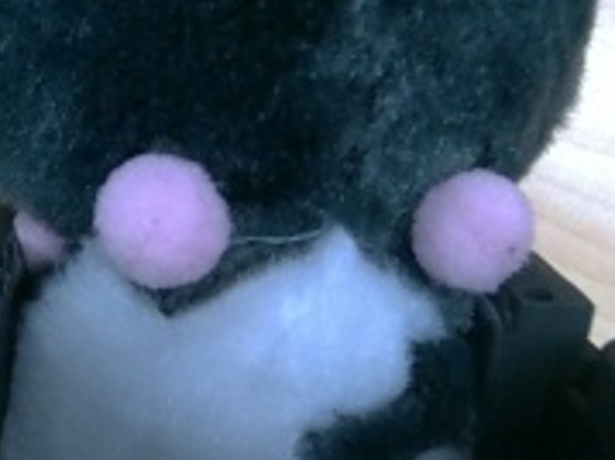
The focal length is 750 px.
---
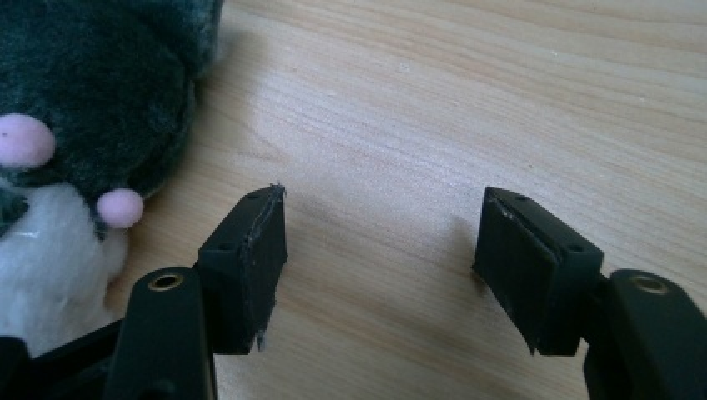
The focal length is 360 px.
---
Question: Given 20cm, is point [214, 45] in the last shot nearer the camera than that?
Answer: Yep.

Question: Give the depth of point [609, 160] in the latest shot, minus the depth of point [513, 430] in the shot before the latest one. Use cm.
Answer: 3.1cm.

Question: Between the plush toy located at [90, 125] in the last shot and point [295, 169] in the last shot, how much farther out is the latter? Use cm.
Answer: Around 3.6cm.

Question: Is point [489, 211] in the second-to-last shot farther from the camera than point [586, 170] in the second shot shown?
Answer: Nope.

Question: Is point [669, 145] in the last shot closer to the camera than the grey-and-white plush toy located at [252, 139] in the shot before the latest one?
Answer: Nope.

